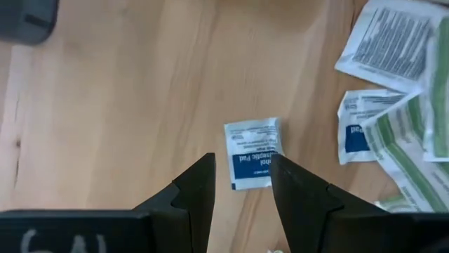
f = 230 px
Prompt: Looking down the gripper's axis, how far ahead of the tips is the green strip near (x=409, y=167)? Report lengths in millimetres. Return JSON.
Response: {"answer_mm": 34}

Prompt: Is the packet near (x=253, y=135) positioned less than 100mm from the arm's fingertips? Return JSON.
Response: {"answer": true}

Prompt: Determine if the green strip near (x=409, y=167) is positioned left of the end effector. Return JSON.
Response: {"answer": false}

